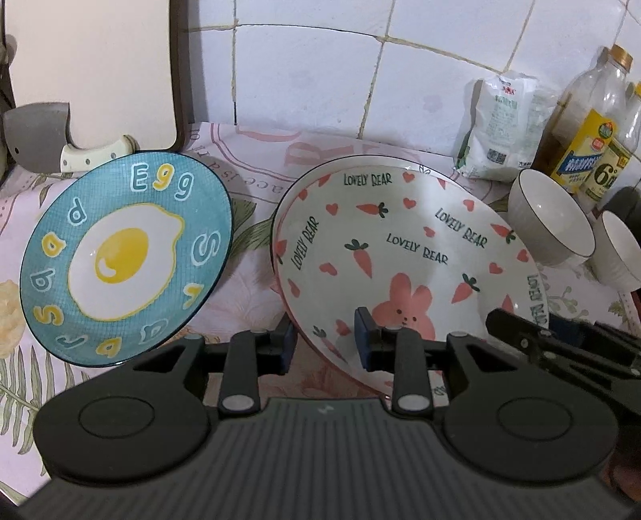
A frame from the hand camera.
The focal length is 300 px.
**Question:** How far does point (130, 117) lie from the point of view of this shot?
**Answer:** 0.236 m from the camera.

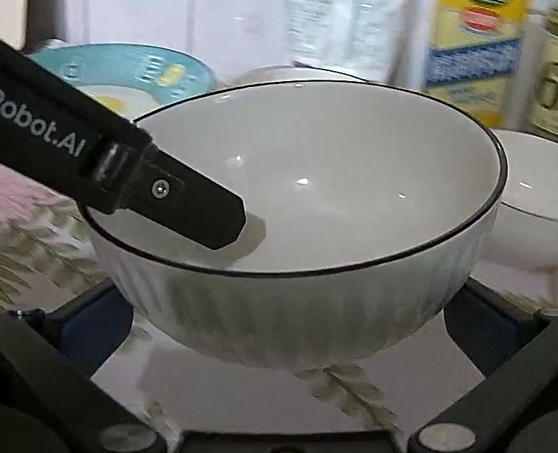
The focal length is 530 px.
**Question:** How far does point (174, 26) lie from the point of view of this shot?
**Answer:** 0.529 m from the camera.

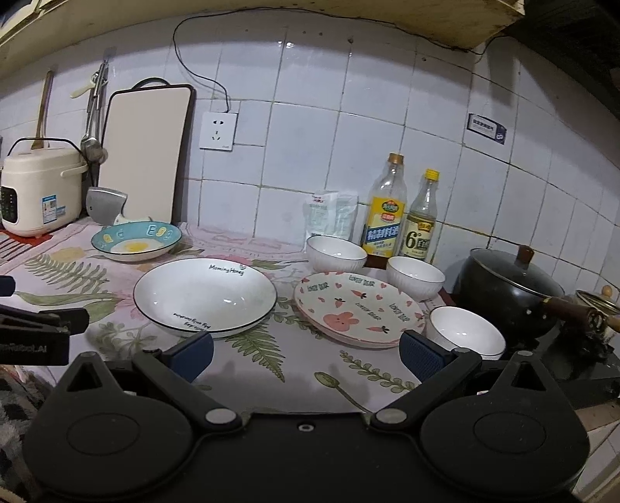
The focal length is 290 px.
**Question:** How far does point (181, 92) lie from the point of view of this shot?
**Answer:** 0.538 m from the camera.

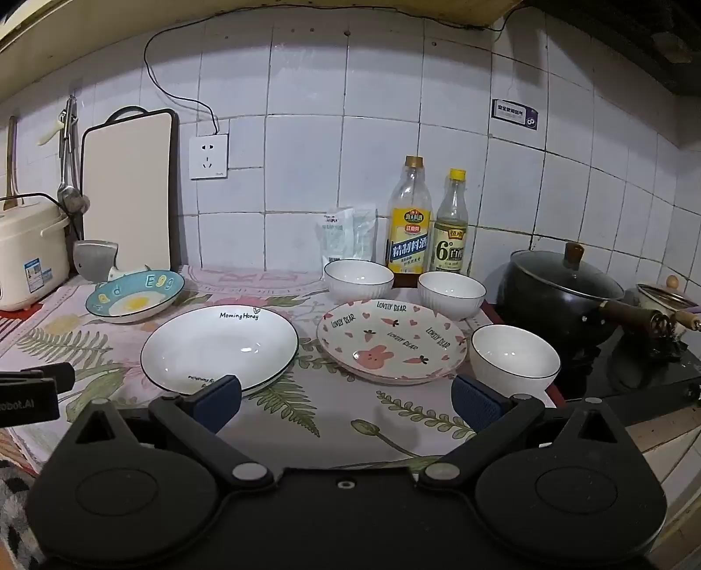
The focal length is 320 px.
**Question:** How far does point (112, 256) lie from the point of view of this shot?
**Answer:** 0.582 m from the camera.

